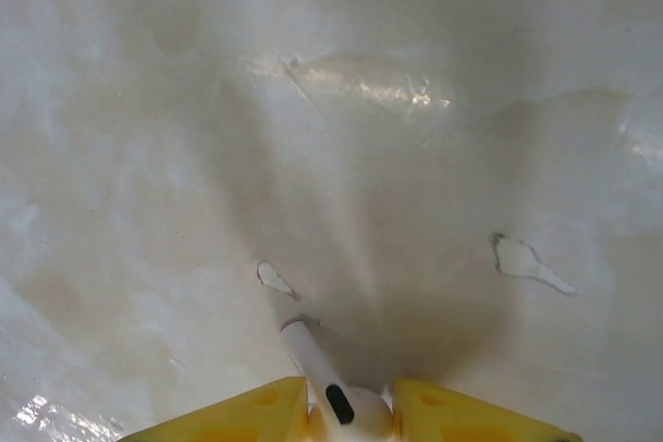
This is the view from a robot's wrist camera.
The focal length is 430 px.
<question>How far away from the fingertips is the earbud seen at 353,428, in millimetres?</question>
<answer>About 8 millimetres</answer>
